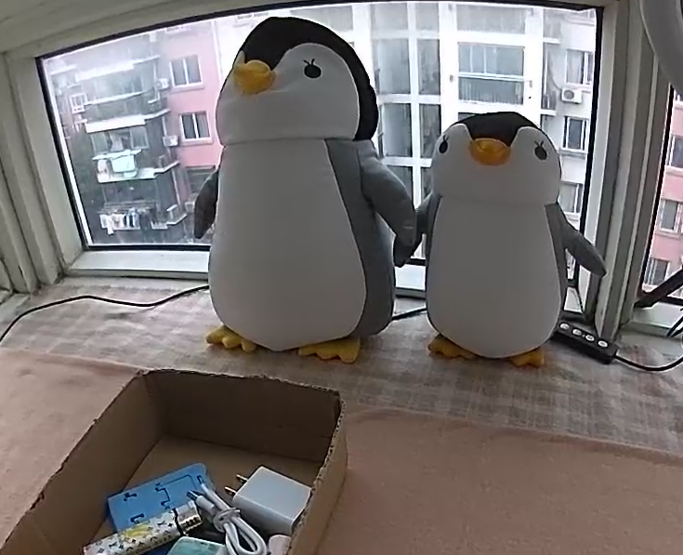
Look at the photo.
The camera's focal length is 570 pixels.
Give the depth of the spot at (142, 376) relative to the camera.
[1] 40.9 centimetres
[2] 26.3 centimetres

1

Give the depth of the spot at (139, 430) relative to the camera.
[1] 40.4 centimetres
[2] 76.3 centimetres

1

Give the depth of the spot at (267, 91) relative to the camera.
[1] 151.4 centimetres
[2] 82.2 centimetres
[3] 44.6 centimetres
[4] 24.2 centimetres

3

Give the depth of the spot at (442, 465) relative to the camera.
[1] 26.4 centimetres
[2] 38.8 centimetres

2

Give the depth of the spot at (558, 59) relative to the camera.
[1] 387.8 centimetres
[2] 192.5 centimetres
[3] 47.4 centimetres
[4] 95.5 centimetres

3

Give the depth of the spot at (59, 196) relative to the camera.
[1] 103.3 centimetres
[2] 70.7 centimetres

2

